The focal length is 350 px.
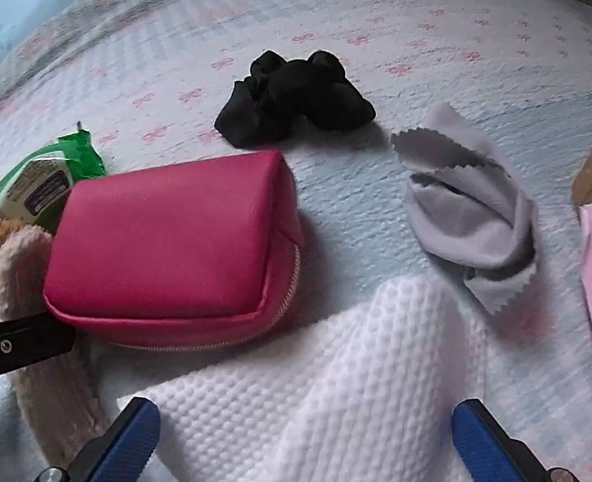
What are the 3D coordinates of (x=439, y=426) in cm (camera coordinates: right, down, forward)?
(4.5, 5.6, 9.0)

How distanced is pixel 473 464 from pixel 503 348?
5.0 cm

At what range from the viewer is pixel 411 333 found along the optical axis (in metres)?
0.10

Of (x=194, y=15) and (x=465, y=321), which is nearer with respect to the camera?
(x=465, y=321)

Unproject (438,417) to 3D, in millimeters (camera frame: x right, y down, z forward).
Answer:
(45, 53, 91)

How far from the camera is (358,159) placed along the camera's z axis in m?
0.17

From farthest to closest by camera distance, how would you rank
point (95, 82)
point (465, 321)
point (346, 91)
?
point (95, 82) > point (346, 91) > point (465, 321)

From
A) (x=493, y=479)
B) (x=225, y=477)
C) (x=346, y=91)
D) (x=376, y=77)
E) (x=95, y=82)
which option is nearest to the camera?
(x=493, y=479)

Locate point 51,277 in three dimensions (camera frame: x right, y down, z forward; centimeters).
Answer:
(-9.9, 1.1, 11.4)

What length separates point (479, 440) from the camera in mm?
76

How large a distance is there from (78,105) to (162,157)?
0.490 feet

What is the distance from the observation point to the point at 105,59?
28.9cm

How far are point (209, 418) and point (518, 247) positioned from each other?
118mm

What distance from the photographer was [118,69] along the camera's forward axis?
274mm

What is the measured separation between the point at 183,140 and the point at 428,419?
7.94 inches

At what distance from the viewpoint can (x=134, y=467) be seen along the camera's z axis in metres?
0.08

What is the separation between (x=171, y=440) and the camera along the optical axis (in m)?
0.10

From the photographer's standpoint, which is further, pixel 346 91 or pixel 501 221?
pixel 346 91

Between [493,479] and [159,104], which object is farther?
[159,104]

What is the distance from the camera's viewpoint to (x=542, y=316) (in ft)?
0.37

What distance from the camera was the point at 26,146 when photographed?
0.24m

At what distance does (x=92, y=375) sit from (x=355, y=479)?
4.85 inches

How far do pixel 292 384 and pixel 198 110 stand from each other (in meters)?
0.19
